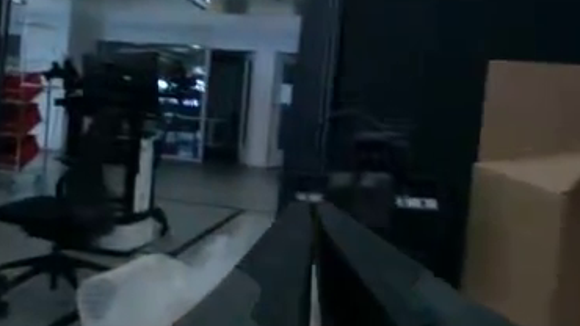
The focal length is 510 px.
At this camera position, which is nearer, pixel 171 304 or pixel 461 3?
pixel 171 304

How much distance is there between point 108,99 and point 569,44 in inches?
103.06

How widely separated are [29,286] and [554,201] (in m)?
2.606

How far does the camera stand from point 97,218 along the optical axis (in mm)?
2593

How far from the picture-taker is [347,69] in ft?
3.661

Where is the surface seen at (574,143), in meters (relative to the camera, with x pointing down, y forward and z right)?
(-0.023, 0.601, 0.327)

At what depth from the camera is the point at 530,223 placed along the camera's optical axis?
0.424 meters

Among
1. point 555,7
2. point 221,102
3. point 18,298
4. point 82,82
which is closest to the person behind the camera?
point 555,7

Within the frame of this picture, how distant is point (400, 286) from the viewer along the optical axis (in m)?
0.070

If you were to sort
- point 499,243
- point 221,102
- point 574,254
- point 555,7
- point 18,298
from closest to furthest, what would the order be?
point 574,254 → point 499,243 → point 555,7 → point 18,298 → point 221,102

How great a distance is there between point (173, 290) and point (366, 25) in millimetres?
735

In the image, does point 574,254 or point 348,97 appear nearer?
point 574,254

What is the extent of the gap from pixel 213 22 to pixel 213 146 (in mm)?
1264

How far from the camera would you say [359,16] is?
110.4 cm

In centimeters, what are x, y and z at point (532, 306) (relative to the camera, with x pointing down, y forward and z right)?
(11.2, 41.3, 18.9)

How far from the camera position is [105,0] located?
4.971m

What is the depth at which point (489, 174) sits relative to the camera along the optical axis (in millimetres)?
537

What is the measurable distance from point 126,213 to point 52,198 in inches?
21.75

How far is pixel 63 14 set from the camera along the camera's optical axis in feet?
15.617

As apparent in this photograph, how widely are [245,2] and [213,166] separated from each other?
5.712 feet

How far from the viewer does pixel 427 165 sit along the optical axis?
1.085 metres

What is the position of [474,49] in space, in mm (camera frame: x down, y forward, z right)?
(-237, 1062, 381)
